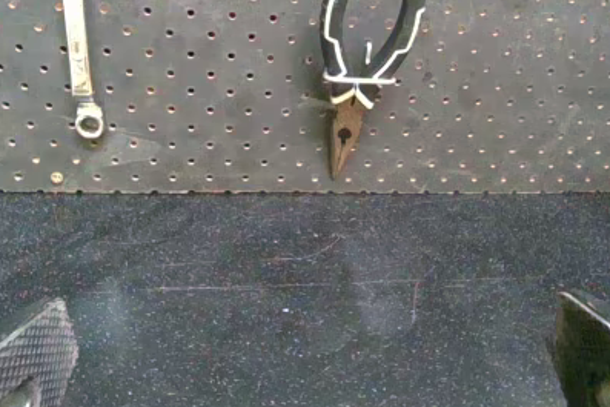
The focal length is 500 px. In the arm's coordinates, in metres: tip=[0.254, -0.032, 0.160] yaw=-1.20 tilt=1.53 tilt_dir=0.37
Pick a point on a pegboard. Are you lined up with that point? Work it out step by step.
Pegboard: pixel (603, 69)
Going straight down, the gripper lands: below the image
Gap right in the image: about 0.213 m
Gap up in the image: about 0.298 m
Image right, in the arm's axes = (cos(yaw), sin(yaw)) = (cos(-1.20), sin(-1.20)) = (0.362, -0.932)
Image up, in the arm's axes = (-sin(yaw), cos(yaw)) = (0.932, 0.362)
Move = gap right * image right + gap up * image up = 0.213 * (0.362, -0.932) + 0.298 * (0.932, 0.362) = (0.355, -0.091) m
Target = tip + move = (0.254, -0.032) + (0.355, -0.091) = (0.609, -0.123) m
Length of the move = sqrt(0.355^2 + (-0.091)^2) = 0.366 m
Lined up (within 0.02 m)? 0.366 >= 0.02, so no
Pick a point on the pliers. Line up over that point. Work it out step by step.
Pliers: pixel (352, 88)
Going straight down, the gripper lands: below the image
Gap right in the image: about 0.023 m
Gap up in the image: about 0.224 m
Image right, in the arm's axes = (cos(yaw), sin(yaw)) = (cos(-1.20), sin(-1.20)) = (0.362, -0.932)
Image up, in the arm's axes = (-sin(yaw), cos(yaw)) = (0.932, 0.362)
Move = gap right * image right + gap up * image up = 0.023 * (0.362, -0.932) + 0.224 * (0.932, 0.362) = (0.217, 0.060) m
Target = tip + move = (0.254, -0.032) + (0.217, 0.060) = (0.471, 0.028) m
Length of the move = sqrt(0.217^2 + 0.060^2) = 0.225 m
Already lined up (within 0.02 m)? 0.225 >= 0.02, so no
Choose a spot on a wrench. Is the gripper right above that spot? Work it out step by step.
Wrench: pixel (89, 120)
Going straight down, the gripper lands: below the image
Gap right in the image: about -0.145 m
Gap up in the image: about 0.220 m
Image right, in the arm's axes = (cos(yaw), sin(yaw)) = (cos(-1.20), sin(-1.20)) = (0.362, -0.932)
Image up, in the arm's axes = (-sin(yaw), cos(yaw)) = (0.932, 0.362)
Move = gap right * image right + gap up * image up = -0.145 * (0.362, -0.932) + 0.220 * (0.932, 0.362) = (0.153, 0.215) m
Target = tip + move = (0.254, -0.032) + (0.153, 0.215) = (0.407, 0.183) m
Length of the move = sqrt(0.153^2 + 0.215^2) = 0.264 m
Lined up (within 0.02 m)? 0.264 >= 0.02, so no
